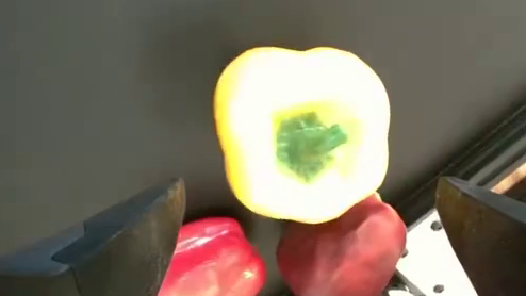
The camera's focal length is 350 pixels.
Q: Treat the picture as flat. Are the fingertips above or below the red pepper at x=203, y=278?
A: Above.
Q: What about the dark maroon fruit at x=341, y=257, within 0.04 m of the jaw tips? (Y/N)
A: N.
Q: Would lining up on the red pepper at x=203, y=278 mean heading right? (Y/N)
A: N.
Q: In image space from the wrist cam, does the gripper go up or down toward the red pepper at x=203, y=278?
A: Down.
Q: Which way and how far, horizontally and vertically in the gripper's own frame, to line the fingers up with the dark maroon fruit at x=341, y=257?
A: Right 0.018 m; down 0.069 m.
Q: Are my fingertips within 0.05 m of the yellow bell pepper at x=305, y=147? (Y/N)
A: Y.
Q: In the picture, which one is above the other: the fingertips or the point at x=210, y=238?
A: The fingertips.
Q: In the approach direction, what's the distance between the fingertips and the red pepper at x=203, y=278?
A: About 0.052 m.
